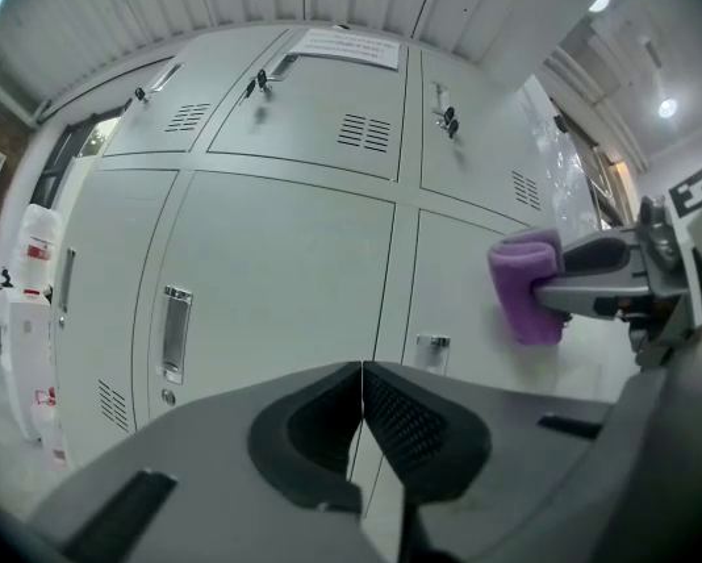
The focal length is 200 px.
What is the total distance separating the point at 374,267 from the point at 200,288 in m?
0.19

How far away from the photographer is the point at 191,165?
0.20 meters

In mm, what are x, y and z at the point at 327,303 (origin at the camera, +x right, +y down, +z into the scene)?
(-23, 22, 201)

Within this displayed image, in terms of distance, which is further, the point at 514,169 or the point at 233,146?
the point at 514,169

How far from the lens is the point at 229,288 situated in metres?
0.19

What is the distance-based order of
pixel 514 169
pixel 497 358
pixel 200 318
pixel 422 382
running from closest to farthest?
1. pixel 422 382
2. pixel 200 318
3. pixel 497 358
4. pixel 514 169

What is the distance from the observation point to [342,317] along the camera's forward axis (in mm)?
201

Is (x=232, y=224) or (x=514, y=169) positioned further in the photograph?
(x=514, y=169)

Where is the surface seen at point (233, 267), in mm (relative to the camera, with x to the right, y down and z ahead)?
(-125, -13, 193)

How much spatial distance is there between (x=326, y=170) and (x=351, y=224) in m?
0.08

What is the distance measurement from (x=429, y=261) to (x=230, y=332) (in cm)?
22.9

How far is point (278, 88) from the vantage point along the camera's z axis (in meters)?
0.22

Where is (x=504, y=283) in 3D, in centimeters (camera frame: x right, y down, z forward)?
(13.7, 0.4, 15.0)

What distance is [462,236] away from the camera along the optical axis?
0.22 metres

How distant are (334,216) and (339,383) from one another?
16.9cm

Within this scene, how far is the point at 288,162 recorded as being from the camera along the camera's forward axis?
0.687 feet

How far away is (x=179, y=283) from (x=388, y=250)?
23.8 centimetres

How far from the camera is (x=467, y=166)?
237 millimetres

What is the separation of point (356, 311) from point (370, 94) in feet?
1.08

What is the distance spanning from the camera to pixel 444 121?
0.789 feet

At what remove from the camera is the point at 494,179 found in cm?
24.2

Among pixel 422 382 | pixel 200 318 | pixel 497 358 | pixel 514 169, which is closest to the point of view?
pixel 422 382

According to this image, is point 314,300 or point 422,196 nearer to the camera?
point 314,300
